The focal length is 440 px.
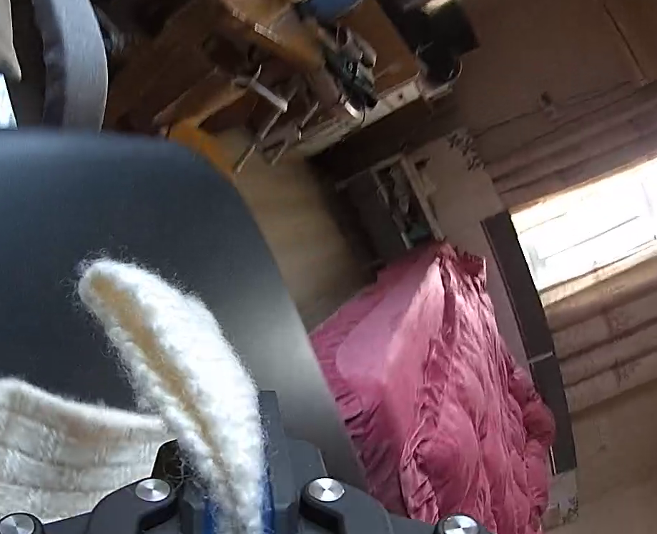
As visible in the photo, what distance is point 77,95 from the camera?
36.0 cm

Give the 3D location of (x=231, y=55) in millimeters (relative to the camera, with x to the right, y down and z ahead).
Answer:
(-220, -530, 991)

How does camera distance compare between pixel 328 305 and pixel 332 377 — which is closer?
pixel 332 377

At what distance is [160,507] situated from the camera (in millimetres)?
70

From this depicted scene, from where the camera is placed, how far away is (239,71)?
97.3 centimetres

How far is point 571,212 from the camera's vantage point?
2499 millimetres

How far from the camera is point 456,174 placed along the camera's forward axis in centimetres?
254.8

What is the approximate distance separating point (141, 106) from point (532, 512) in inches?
84.48

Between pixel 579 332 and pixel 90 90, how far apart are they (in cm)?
297.1

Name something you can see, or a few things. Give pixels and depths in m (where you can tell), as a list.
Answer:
- pink quilt (447, 402): 1.044 m
- cluttered wooden desk (269, 16)

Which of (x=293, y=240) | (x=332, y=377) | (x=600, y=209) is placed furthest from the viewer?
(x=600, y=209)

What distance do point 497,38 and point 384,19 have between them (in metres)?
1.038

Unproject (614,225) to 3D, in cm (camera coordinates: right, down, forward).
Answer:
(187.9, -28.0, 242.1)

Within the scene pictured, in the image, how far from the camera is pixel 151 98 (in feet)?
3.045

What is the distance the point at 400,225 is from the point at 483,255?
565 mm

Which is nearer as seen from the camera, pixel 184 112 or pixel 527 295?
pixel 184 112

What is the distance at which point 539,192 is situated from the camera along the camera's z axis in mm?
2506

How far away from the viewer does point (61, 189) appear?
274 millimetres
